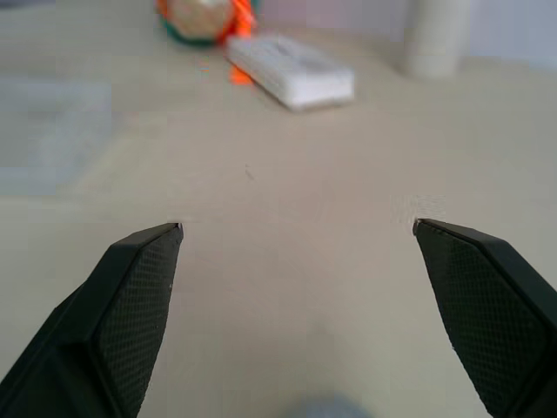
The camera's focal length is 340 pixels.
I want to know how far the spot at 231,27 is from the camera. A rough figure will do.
48 cm.
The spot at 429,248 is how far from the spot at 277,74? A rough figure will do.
31 cm.
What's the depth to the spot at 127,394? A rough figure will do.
6 cm.
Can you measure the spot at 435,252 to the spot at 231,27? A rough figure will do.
48 cm.
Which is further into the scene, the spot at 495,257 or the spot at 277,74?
The spot at 277,74.
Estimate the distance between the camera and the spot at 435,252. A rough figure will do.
9 cm.
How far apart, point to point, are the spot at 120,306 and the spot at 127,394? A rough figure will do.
2 cm.
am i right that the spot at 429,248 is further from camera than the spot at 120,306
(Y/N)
Y.
